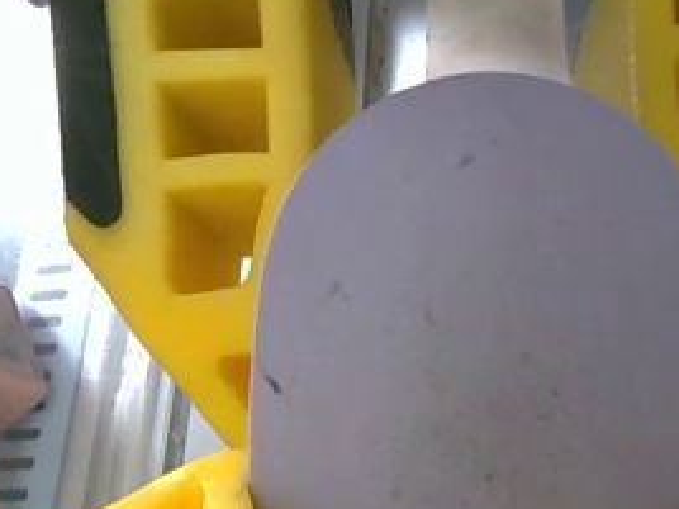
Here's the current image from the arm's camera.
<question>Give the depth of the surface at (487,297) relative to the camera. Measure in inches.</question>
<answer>Its depth is about 3.2 in.</answer>
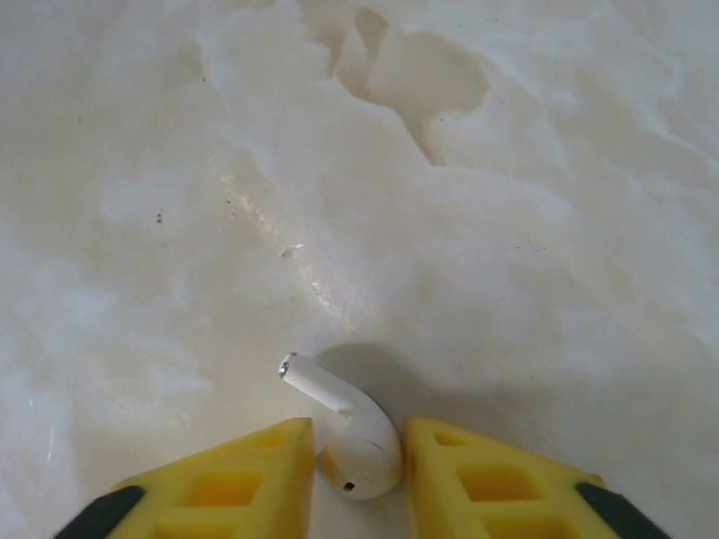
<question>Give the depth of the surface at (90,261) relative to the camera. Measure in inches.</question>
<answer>Its depth is about 4.2 in.</answer>
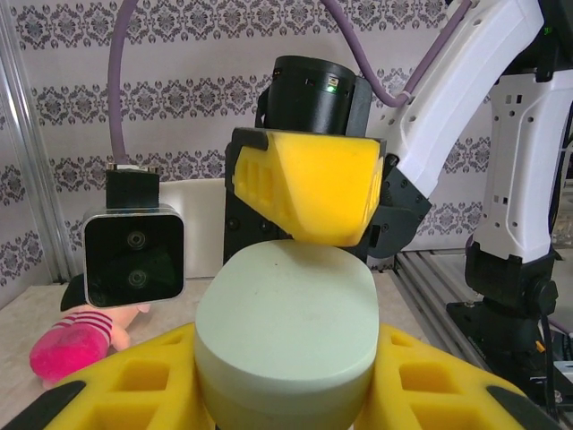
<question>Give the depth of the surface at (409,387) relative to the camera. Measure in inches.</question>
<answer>Its depth is about 2.8 in.</answer>
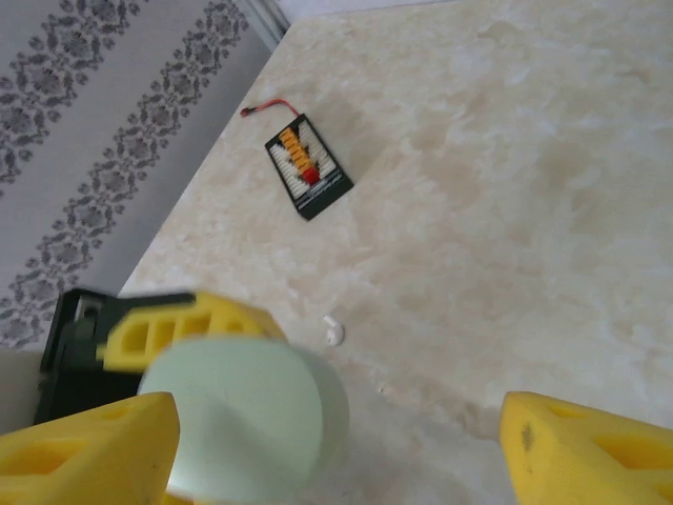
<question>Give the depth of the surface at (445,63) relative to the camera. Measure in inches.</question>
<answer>Its depth is about 18.2 in.</answer>
